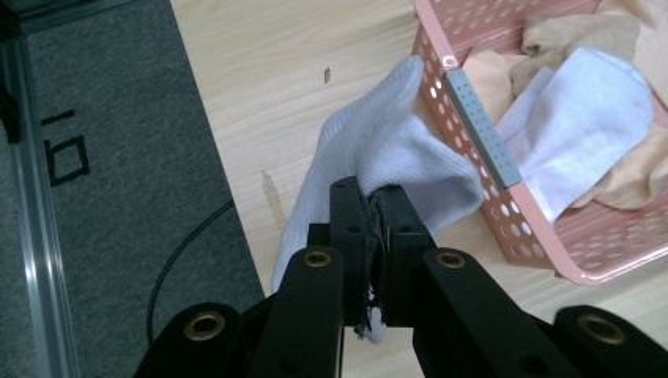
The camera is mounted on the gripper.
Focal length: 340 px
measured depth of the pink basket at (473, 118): 204 mm
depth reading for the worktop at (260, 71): 308 mm
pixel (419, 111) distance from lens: 295 mm
